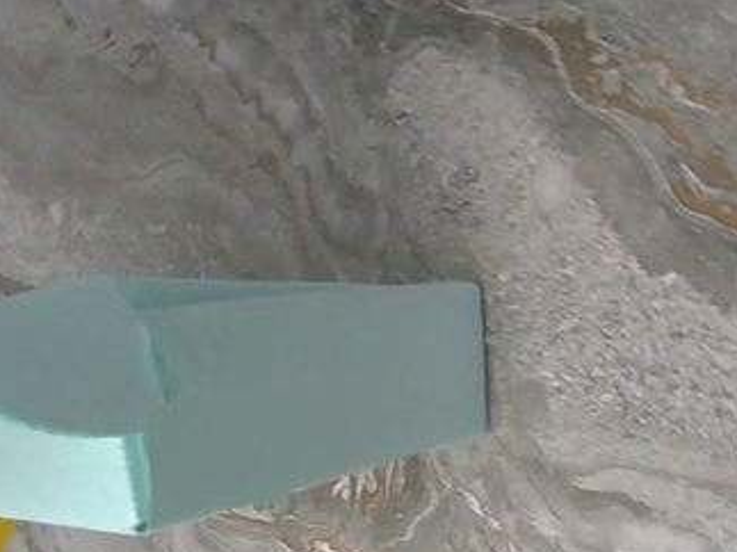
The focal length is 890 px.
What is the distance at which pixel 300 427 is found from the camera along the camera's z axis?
0.19 m

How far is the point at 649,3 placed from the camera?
20.1 centimetres

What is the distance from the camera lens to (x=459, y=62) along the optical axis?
0.24m

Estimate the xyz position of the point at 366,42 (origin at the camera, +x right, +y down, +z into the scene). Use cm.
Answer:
(0.0, -6.9, 26.8)

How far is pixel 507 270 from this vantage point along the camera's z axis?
9.07 inches

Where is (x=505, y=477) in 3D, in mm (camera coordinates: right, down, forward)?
(36, 54, 232)

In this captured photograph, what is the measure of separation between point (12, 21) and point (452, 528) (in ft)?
1.07

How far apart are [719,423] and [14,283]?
354mm

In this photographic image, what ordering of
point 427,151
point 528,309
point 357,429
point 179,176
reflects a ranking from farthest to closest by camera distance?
point 179,176 > point 427,151 > point 528,309 > point 357,429

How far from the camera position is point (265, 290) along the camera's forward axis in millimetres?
199

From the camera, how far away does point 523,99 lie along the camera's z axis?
22.6cm

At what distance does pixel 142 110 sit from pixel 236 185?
0.222 ft

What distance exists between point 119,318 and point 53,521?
0.159 ft

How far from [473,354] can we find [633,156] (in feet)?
0.22

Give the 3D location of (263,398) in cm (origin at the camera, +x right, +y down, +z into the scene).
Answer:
(-2.1, 2.5, 18.6)

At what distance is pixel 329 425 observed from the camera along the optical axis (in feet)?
0.65

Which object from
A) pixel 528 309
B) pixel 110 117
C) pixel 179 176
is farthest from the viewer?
pixel 110 117

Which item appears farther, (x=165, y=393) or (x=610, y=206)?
(x=610, y=206)

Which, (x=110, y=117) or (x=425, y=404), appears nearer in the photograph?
(x=425, y=404)

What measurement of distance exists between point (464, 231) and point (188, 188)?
5.21 inches

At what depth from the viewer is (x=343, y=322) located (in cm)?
20.2

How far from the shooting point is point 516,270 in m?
0.23

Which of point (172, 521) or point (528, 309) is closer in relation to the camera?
point (172, 521)
